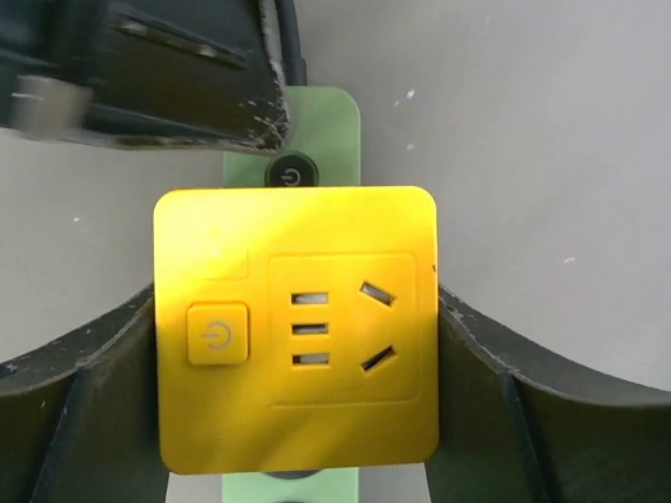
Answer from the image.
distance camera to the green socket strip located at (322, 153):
17 centimetres
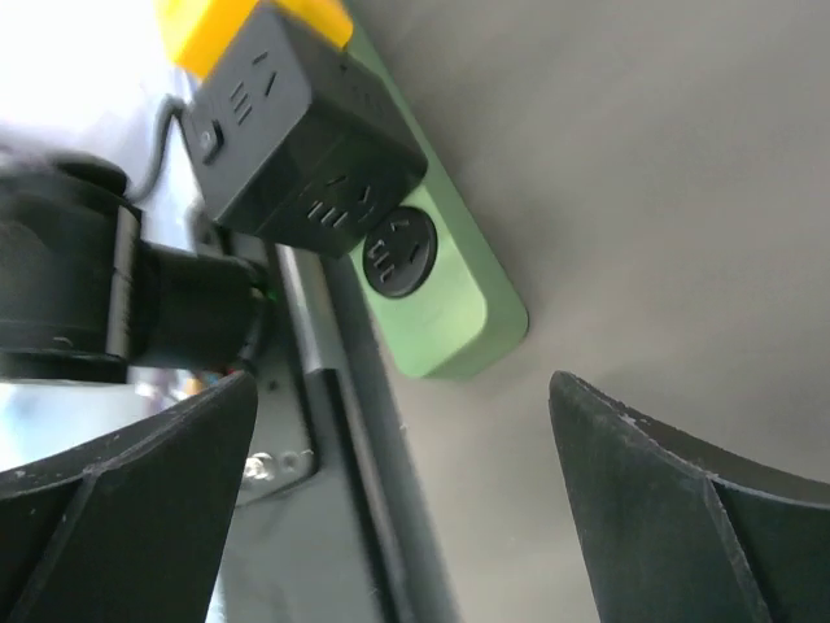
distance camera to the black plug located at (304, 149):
16 centimetres
